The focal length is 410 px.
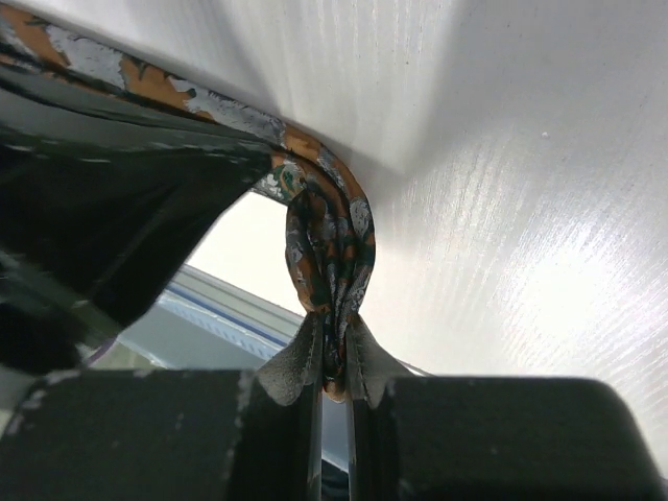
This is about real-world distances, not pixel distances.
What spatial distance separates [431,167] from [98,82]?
0.16 meters

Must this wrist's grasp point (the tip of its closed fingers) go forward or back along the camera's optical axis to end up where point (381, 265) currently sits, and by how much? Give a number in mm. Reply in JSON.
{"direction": "forward", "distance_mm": 73}

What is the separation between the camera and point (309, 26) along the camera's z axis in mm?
131

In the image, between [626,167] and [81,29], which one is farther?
[81,29]

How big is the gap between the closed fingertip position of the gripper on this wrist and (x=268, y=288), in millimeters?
153

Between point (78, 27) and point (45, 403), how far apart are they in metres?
0.22

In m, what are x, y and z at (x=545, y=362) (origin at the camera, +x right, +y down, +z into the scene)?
(0.115, 0.056, 0.219)

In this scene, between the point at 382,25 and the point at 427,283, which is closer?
the point at 382,25

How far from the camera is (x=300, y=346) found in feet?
0.34

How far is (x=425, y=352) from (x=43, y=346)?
0.23 meters

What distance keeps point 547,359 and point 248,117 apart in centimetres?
19.6

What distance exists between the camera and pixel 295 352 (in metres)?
0.10

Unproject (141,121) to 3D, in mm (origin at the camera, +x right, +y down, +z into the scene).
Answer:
(-53, -38, 106)

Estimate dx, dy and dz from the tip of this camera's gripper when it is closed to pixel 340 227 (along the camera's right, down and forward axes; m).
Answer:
(0.003, -0.029, 0.001)

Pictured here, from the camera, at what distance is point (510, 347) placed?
0.22 meters

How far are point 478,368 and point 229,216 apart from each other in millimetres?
186

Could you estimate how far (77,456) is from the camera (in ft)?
0.09

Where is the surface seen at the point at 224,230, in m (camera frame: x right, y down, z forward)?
(-0.072, -0.020, 0.258)

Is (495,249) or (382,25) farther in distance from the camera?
(495,249)

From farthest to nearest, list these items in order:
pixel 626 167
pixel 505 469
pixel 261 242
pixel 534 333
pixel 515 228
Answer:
pixel 261 242
pixel 534 333
pixel 515 228
pixel 626 167
pixel 505 469

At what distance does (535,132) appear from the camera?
0.12 m

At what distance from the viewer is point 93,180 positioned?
9.6cm

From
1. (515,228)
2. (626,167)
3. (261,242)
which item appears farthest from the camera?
(261,242)

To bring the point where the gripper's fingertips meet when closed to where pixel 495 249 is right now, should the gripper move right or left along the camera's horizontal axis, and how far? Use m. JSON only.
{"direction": "right", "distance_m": 0.070}

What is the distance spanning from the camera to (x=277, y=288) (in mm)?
289

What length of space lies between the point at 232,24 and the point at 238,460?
0.516ft

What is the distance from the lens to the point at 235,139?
0.447 feet
